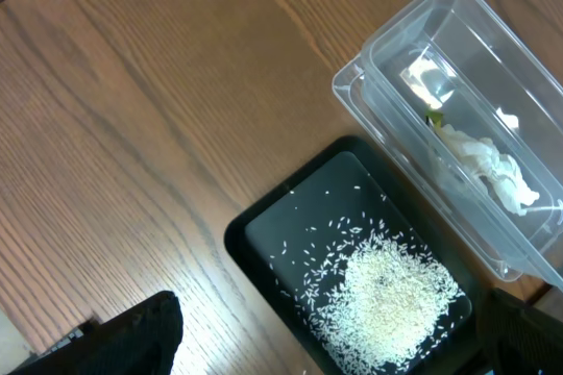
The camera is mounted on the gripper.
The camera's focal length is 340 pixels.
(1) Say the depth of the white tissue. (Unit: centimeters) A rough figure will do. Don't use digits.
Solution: thirty-six centimetres
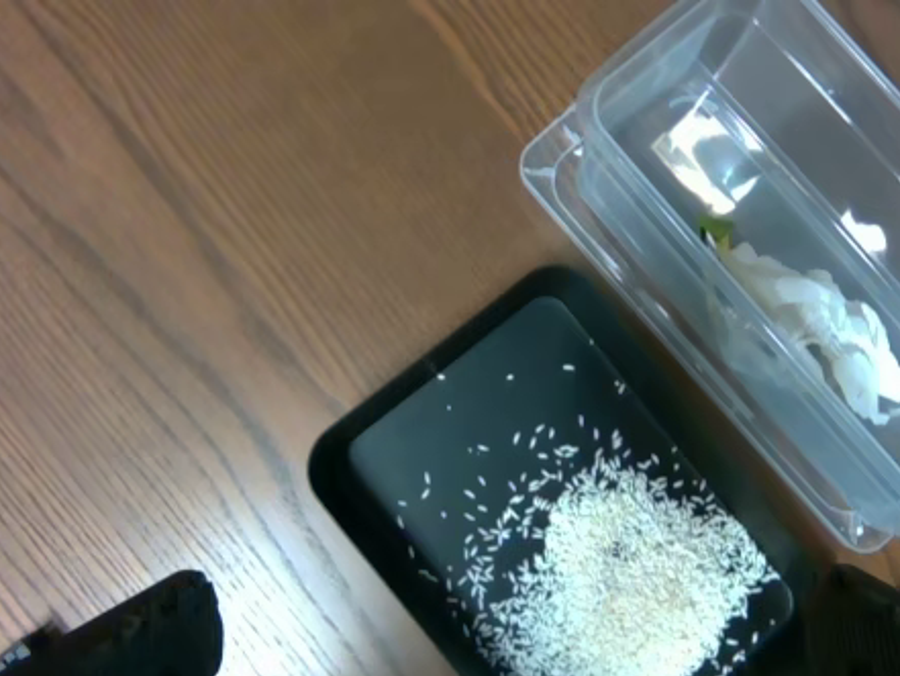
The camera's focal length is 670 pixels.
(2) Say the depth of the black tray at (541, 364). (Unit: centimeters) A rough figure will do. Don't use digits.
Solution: forty centimetres
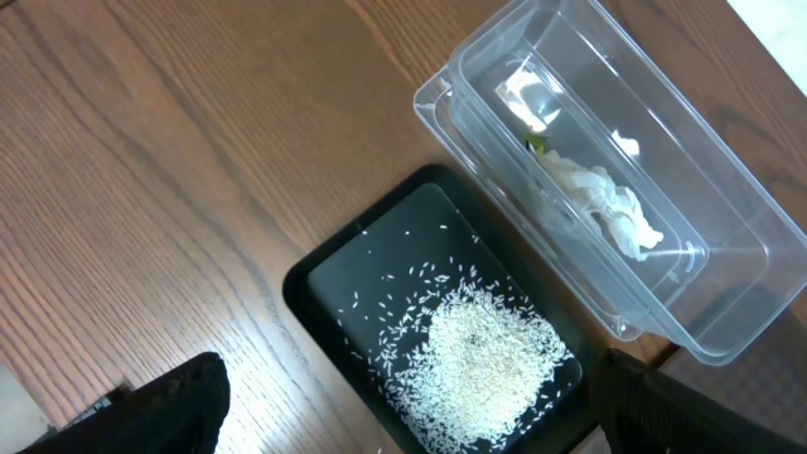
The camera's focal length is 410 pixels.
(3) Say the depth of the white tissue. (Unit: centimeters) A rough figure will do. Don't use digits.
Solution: thirty-six centimetres
